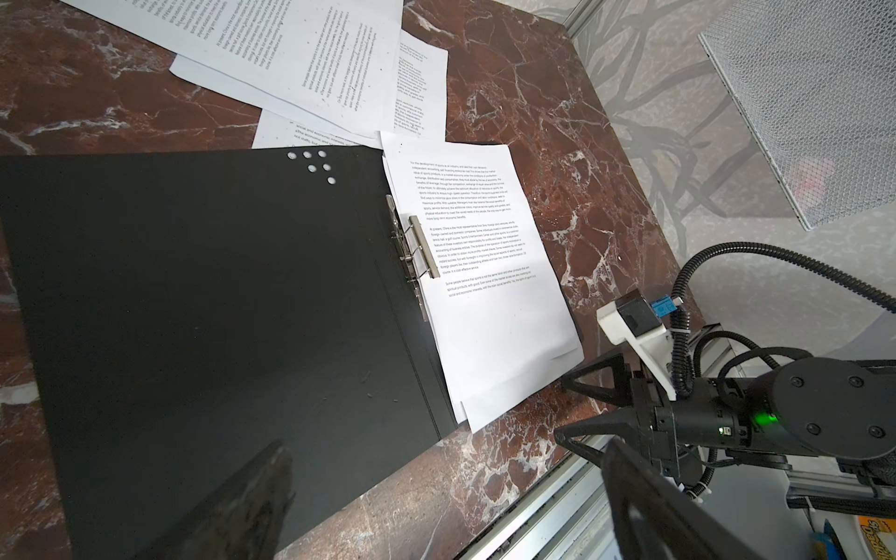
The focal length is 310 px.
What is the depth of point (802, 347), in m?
0.569
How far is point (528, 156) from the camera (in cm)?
51.4
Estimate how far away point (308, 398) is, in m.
0.259
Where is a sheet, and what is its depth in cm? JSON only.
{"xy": [508, 343], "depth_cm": 37.6}
